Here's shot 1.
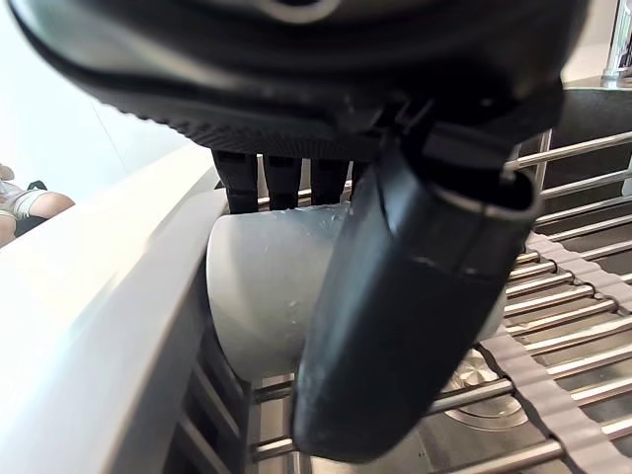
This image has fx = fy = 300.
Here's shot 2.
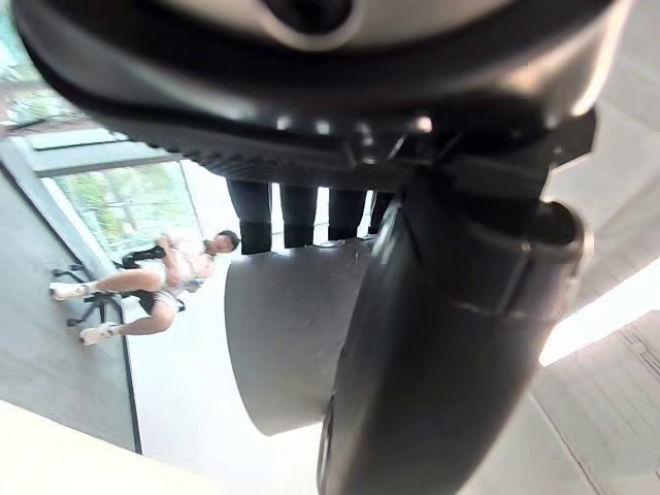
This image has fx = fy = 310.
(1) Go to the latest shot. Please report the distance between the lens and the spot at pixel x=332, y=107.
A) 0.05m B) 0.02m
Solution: A
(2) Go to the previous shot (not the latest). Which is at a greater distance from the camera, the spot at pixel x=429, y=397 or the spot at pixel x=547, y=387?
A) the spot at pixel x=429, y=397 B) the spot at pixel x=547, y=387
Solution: B
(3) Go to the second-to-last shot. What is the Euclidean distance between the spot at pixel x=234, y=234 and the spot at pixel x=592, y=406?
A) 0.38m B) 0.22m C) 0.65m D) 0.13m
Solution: D
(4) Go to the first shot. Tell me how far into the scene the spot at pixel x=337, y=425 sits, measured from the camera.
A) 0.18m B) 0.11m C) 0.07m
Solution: C
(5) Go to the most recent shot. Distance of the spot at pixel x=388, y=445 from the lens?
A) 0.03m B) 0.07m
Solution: B
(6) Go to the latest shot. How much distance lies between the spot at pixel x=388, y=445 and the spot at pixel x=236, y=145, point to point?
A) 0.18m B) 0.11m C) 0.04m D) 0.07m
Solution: D
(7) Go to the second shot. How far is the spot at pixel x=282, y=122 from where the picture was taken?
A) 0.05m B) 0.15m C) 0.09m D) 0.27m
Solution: A
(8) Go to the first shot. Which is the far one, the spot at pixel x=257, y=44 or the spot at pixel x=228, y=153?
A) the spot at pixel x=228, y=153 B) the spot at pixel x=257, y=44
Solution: A
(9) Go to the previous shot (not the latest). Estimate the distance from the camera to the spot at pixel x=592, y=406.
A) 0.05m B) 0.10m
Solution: B
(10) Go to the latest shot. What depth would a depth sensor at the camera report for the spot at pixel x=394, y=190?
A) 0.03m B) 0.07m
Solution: B
